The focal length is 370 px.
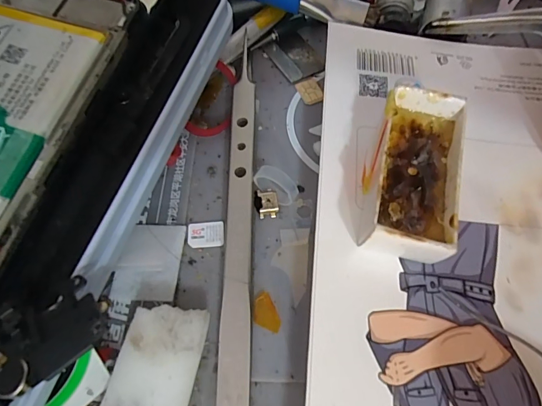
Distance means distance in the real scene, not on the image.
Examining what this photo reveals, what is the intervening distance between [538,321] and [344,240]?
55mm

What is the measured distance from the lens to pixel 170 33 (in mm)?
132

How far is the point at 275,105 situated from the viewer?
0.498ft

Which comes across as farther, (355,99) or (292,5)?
(292,5)

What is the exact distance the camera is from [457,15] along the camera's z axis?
0.145 m

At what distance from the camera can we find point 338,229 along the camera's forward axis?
0.109m

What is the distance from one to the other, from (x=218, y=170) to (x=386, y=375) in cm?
8.7

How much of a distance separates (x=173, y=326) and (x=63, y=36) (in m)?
0.090

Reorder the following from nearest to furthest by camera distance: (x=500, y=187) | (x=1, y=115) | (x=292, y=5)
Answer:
(x=1, y=115)
(x=500, y=187)
(x=292, y=5)

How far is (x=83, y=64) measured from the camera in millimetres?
106

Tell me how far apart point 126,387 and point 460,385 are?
0.083m

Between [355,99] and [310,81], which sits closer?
[355,99]

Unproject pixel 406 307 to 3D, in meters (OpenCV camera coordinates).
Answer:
(0.037, 0.028, 0.100)

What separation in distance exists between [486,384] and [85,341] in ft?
0.314

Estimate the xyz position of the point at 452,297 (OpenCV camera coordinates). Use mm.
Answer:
(50, 26, 102)

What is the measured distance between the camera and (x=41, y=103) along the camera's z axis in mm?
99

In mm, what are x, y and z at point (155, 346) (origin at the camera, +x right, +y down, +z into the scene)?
(-31, 38, 98)

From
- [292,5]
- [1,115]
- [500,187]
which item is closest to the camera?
[1,115]

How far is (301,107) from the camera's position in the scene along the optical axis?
151 millimetres

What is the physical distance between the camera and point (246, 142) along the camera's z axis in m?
0.131

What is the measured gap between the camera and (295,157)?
0.140 meters

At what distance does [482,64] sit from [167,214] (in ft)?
0.433
